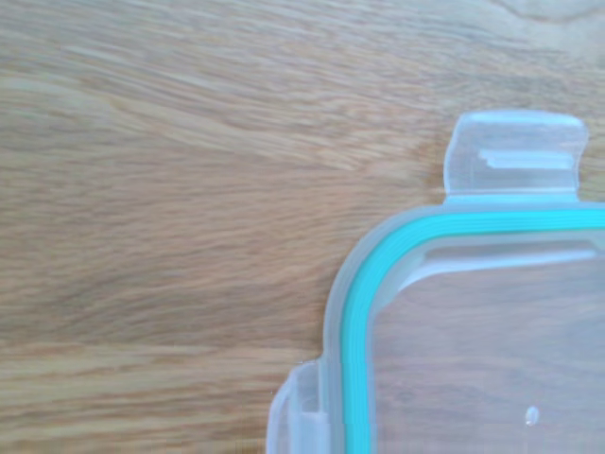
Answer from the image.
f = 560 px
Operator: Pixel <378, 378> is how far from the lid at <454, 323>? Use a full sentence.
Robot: The vector from the lid at <454, 323> to pixel <378, 378> has a length of 1.2in.
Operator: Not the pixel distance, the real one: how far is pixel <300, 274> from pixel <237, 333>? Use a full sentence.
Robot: The Euclidean distance from pixel <300, 274> to pixel <237, 333> measures 0.9in.
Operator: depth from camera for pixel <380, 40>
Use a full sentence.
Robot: The distance between the lens and pixel <380, 40> is 6.4in.
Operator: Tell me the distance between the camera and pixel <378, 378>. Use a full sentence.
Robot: The distance from the camera to pixel <378, 378> is 6.3in.
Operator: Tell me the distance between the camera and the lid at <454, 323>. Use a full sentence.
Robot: The lid at <454, 323> has a depth from the camera of 6.7in.
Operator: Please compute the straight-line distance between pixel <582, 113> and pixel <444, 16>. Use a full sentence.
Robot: The direct distance between pixel <582, 113> and pixel <444, 16> works out to 2.3in.
